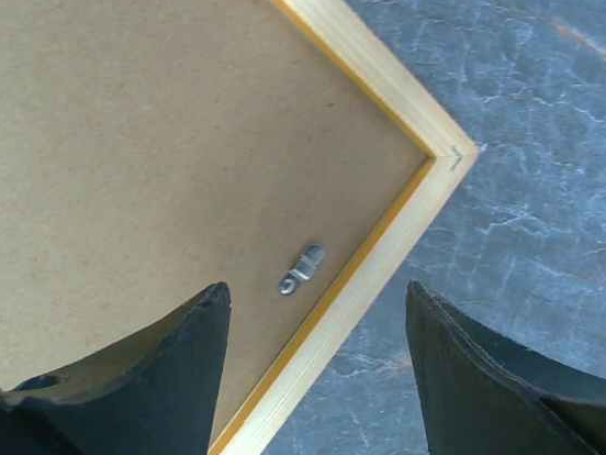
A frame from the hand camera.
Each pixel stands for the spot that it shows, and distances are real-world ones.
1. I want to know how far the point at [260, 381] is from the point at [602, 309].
Roughly 19.7 cm.
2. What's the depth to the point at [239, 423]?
Roughly 19.3 cm.
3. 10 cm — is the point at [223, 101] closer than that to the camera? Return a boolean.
False
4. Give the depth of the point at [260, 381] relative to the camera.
Roughly 19.5 cm.
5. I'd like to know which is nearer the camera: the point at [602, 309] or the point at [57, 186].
The point at [57, 186].
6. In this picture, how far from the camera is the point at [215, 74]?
Roughly 16.4 cm.
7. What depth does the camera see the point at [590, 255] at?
Roughly 24.6 cm.
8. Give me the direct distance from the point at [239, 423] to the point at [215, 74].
Roughly 13.6 cm.
